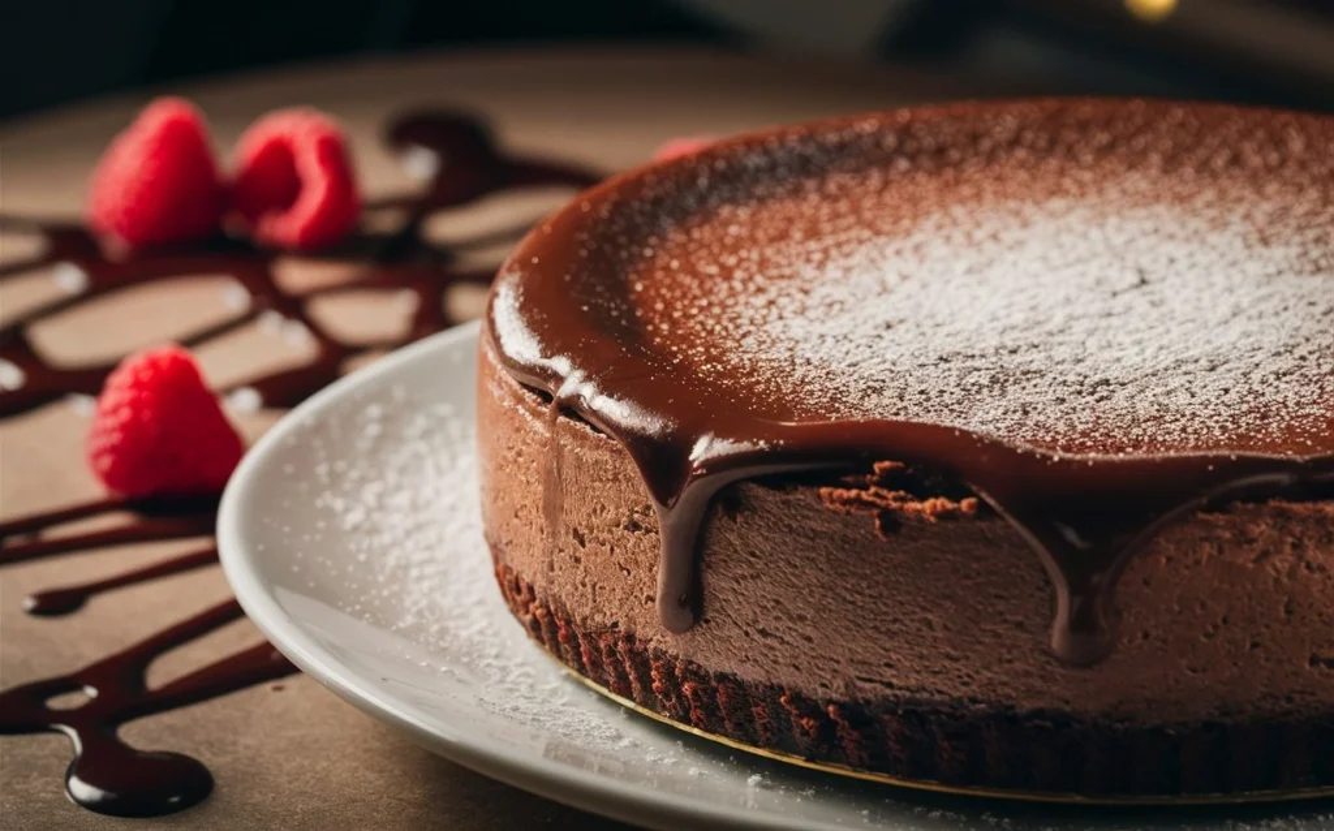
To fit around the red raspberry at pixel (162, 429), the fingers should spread 2.0 cm.
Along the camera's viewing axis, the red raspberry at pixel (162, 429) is 38.8 cm out.
